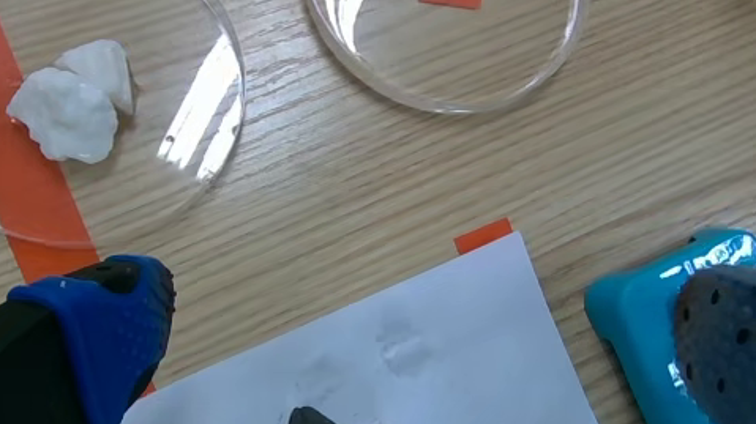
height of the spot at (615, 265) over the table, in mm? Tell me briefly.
Its height is 0 millimetres.
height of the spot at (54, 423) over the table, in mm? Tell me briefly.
It's 90 millimetres up.
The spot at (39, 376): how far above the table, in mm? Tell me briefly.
It's 94 millimetres up.
